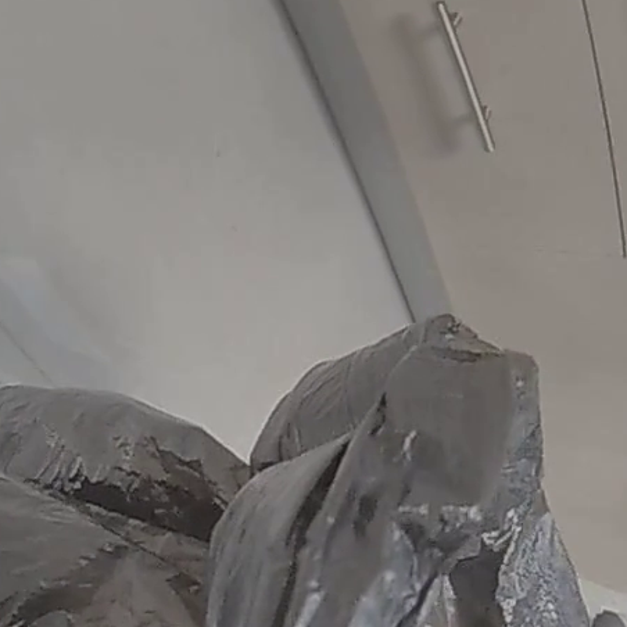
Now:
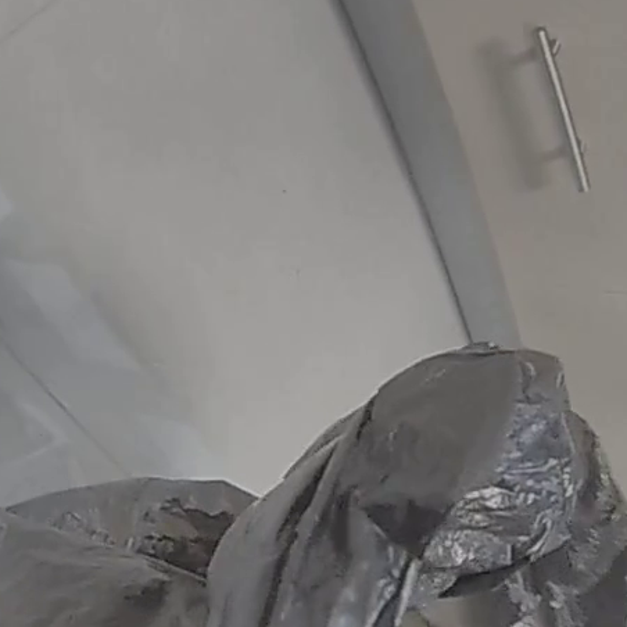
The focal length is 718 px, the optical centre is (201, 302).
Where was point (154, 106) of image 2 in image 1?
[96, 75]
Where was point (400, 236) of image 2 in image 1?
[334, 204]
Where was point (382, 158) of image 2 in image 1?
[315, 131]
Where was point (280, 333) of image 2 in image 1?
[216, 286]
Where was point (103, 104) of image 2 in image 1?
[49, 72]
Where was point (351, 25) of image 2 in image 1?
[284, 8]
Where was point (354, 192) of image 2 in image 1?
[287, 160]
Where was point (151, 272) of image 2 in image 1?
[93, 222]
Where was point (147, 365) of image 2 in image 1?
[90, 306]
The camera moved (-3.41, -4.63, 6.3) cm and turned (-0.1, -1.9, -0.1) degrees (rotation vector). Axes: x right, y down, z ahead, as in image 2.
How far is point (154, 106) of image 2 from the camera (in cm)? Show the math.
In image 1: (96, 75)
Lens distortion: too large to triangulate
Depth by eye ≈ 52.4 cm
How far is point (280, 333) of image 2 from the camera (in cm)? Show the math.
In image 1: (216, 286)
Lens distortion: small
Corrected for the turn = (216, 286) rotated by (0.1, 1.9, 0.1) degrees = (240, 285)
Disparity in y = 285 − 333 = -48 px
Pixels from centre = 285 − 302 = -17 px
Depth = (focal length × move down − pixels from centre × move ahead) ÷ disparity = (718 × (-4.63) − (-17) × 6.3) ÷ (-48) = (-3324.34 − (-107.1)) ÷ (-48) = -3217.24 ÷ (-48) = 67.0 cm
